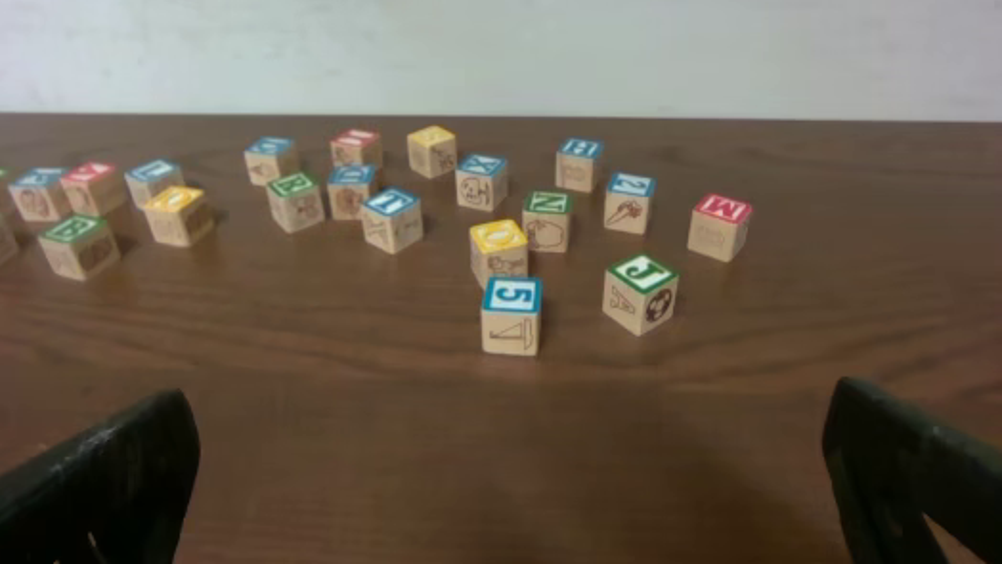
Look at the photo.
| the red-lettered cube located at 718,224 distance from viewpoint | 15.7 in |
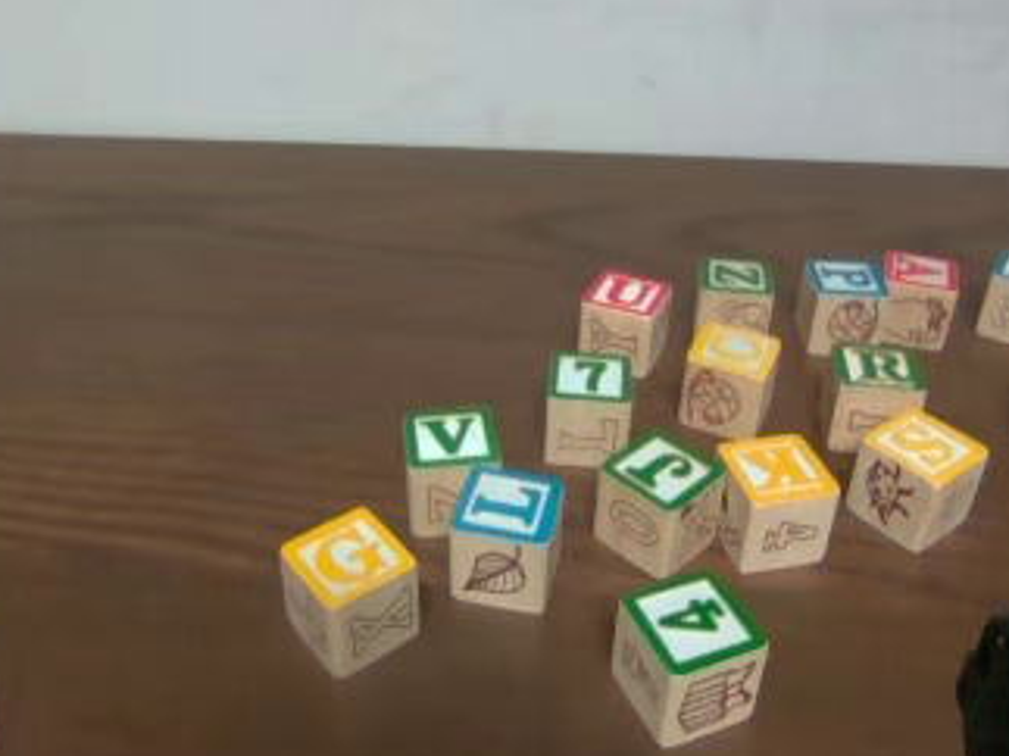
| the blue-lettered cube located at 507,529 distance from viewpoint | 11.8 in |
